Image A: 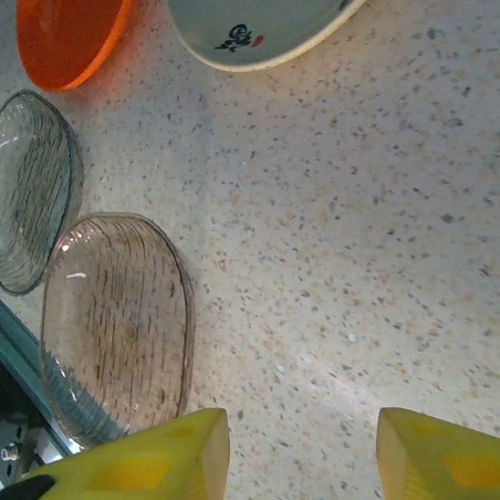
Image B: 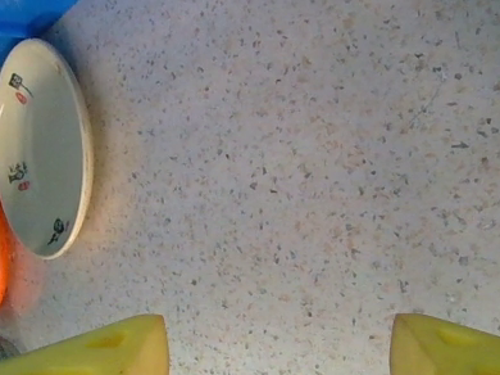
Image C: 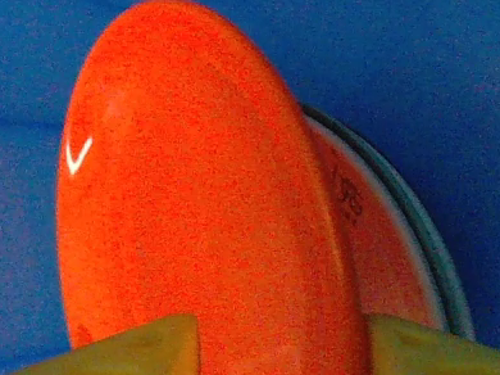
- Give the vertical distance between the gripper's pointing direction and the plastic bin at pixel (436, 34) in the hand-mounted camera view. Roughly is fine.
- up 4 centimetres
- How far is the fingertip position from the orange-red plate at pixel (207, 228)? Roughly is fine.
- about 5 centimetres
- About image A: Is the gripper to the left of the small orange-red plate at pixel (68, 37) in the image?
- nope
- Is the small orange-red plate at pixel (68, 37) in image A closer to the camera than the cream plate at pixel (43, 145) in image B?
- yep
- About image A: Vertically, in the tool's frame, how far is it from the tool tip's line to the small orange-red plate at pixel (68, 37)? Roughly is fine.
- up 9 centimetres
